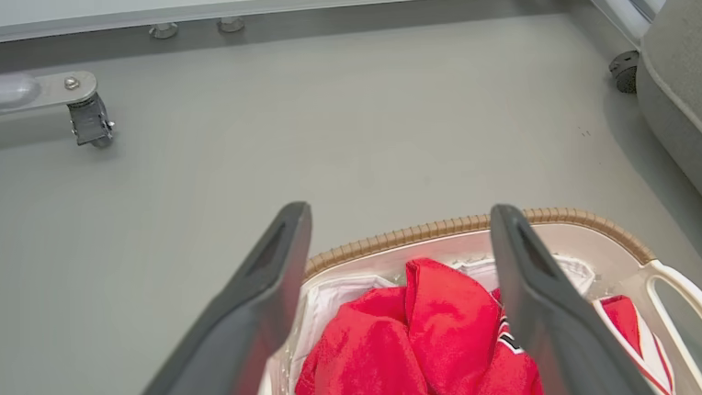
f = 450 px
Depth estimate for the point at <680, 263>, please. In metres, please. Looks like 0.473 metres.
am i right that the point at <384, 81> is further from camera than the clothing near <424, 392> Yes.
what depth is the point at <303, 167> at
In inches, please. I'd say 21.0 inches.
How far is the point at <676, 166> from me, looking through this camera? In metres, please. 0.551 metres from the camera.
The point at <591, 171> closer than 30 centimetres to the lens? No.
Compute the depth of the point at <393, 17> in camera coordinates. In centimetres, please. Roughly 70.1 centimetres from the viewpoint.
